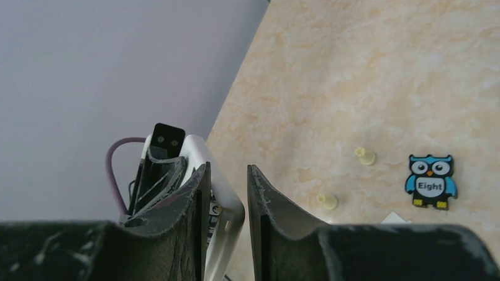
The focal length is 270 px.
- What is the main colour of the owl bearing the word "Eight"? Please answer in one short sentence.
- The owl is mainly blue.
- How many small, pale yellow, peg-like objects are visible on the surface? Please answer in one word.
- Two
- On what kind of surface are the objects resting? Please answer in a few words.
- A light wood-grain surface
